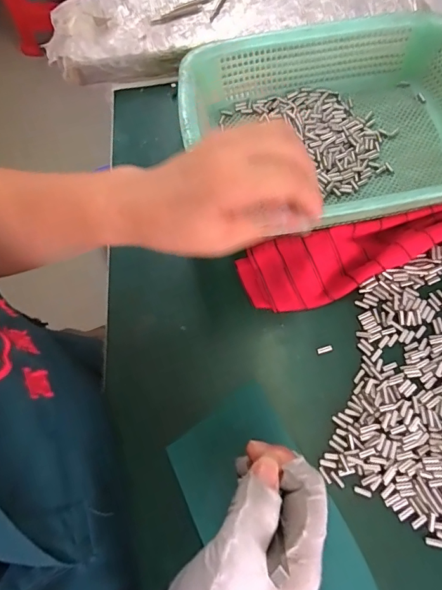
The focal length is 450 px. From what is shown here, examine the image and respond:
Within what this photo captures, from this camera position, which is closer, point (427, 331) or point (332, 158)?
point (427, 331)

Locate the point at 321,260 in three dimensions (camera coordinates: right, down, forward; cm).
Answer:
(9.3, -3.4, 40.4)

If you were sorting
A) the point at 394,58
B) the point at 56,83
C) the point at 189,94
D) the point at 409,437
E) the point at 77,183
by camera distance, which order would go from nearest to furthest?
1. the point at 77,183
2. the point at 409,437
3. the point at 189,94
4. the point at 394,58
5. the point at 56,83

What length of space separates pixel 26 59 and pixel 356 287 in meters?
1.550

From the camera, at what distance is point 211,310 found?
416mm

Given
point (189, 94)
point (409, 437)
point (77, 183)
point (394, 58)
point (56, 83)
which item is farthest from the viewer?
point (56, 83)

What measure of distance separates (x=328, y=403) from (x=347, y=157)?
24.4 cm

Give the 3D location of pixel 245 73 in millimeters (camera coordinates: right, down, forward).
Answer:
(25, -237, 448)

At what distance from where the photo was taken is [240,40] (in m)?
0.421

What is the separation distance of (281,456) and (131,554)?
0.116 metres

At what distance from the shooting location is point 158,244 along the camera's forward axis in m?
0.294

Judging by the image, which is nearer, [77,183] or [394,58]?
[77,183]

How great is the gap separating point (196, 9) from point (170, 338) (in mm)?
376

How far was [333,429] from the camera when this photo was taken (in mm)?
378

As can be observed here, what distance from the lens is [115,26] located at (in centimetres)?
47.9

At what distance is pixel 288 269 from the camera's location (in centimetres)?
40.8

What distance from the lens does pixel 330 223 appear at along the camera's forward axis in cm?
40.3

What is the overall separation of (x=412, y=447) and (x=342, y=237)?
181 mm

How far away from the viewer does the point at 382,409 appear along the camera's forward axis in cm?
37.6

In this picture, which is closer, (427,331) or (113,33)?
(427,331)

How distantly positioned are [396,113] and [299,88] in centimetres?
11.2

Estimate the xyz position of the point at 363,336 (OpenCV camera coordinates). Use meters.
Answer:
(0.127, 0.034, 0.397)

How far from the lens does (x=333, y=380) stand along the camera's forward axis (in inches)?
15.29
